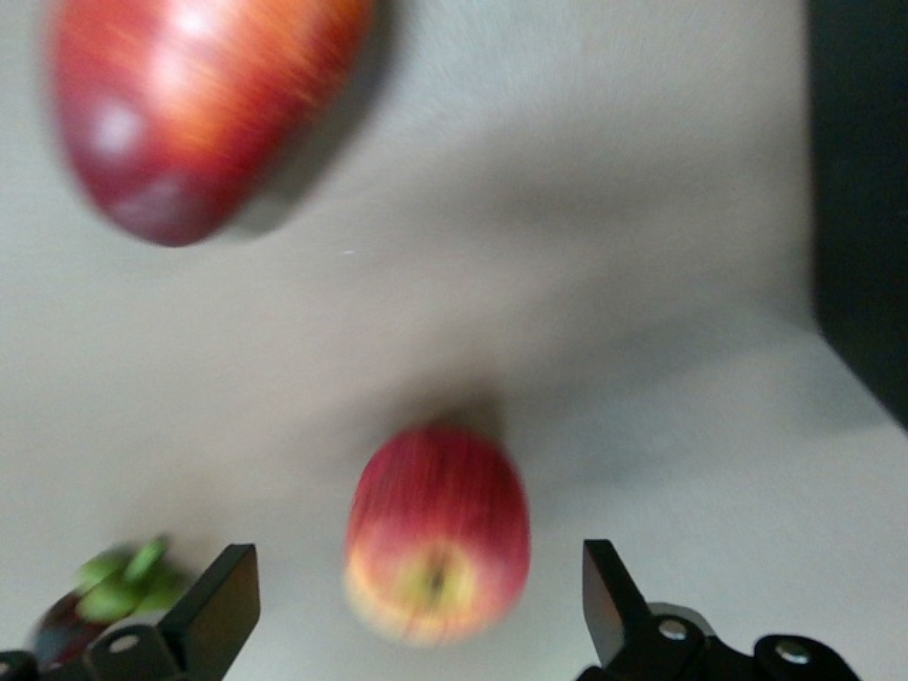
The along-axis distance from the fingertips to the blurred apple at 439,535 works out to 1.6 centimetres.
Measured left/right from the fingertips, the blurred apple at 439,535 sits 0.4 centimetres right.
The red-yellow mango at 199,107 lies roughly 13.5 centimetres from the fingertips.
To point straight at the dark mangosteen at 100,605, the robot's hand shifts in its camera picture down.
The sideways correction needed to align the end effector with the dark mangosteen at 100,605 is 15.4 centimetres left.
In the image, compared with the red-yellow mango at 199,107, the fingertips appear lower.
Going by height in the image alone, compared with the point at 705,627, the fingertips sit higher.
